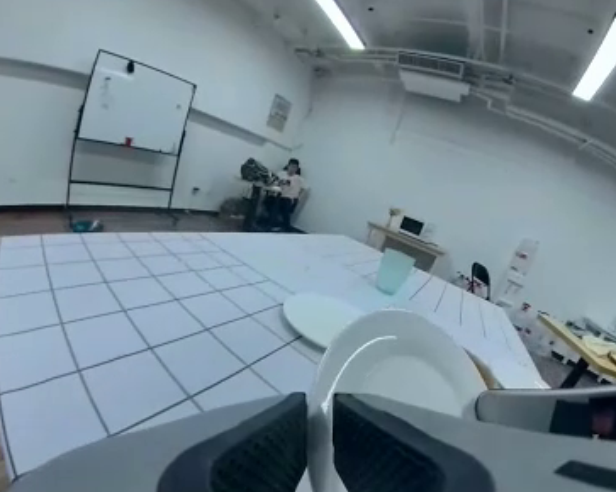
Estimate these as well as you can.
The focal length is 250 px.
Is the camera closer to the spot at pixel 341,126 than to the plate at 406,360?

no

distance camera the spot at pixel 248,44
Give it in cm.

Relative to the camera, the spot at pixel 248,44 sits at a depth of 312.4 cm.

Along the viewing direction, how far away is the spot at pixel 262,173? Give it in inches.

In camera coordinates, the spot at pixel 262,173 has a depth of 131.2 in.

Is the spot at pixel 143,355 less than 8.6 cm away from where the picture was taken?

no

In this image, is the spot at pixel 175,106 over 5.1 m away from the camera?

no

